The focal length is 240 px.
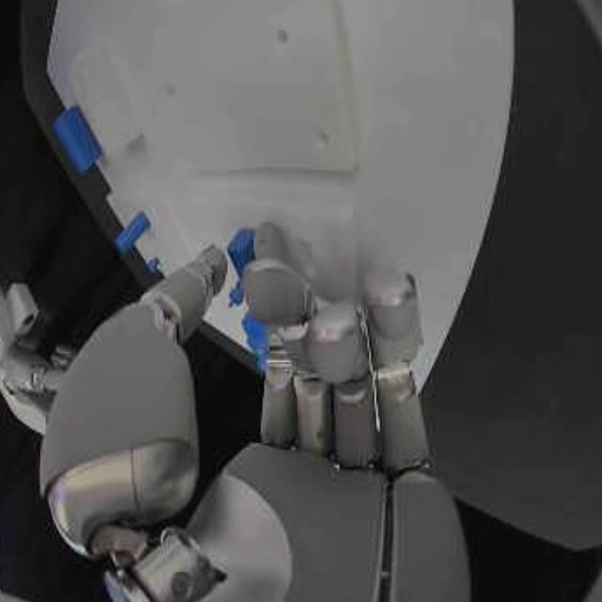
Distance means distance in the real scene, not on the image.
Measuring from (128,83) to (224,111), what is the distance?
0.09 meters

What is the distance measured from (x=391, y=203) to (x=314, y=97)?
0.04 meters

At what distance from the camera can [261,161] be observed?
0.10 metres

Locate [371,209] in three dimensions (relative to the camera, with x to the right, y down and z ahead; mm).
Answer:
(30, -30, 96)

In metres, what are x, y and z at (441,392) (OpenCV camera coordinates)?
(0.109, 0.054, 0.163)

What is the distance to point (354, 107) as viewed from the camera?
0.07 metres

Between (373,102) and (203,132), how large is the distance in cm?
8.4

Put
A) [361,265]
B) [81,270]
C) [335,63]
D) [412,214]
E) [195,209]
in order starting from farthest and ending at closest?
1. [81,270]
2. [195,209]
3. [361,265]
4. [412,214]
5. [335,63]

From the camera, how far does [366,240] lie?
0.352ft

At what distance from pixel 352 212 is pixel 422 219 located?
29 mm

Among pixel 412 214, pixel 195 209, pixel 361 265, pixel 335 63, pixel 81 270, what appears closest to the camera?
pixel 335 63

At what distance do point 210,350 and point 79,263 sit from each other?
700mm

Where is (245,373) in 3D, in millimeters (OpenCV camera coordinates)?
(-162, 174, 685)

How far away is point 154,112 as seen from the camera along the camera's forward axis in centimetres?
11.4

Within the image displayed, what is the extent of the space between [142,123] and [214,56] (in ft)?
0.31

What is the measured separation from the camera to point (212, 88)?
8.5cm

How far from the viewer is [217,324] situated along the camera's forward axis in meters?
0.35

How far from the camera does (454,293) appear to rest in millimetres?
97

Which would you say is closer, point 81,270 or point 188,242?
point 188,242

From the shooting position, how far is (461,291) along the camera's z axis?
0.09 metres

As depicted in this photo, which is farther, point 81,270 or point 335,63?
point 81,270

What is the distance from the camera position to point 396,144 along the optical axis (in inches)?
2.93

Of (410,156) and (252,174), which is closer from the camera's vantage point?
(410,156)
